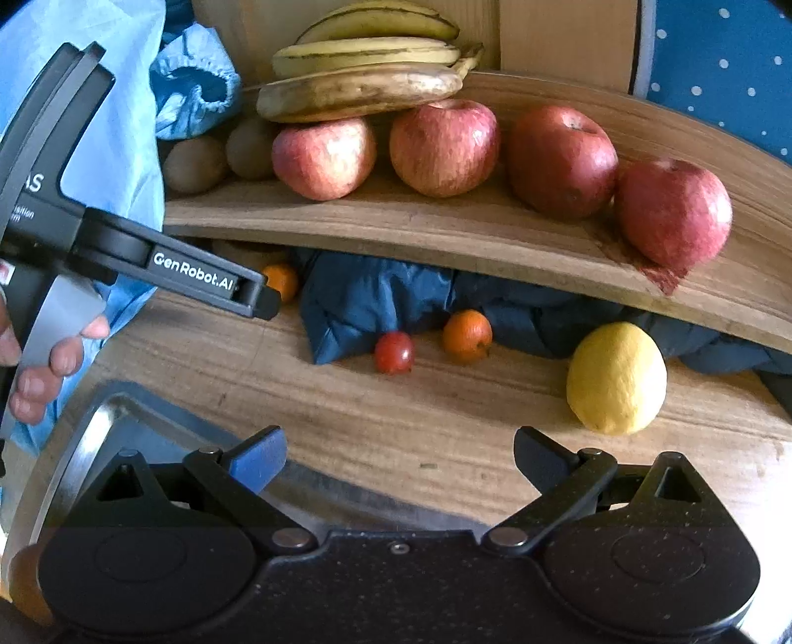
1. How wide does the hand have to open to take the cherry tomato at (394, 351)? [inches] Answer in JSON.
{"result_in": 0.9}
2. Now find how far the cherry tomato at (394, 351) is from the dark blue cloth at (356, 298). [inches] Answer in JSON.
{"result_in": 1.5}
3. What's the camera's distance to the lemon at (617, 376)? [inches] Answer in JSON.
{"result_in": 6.1}
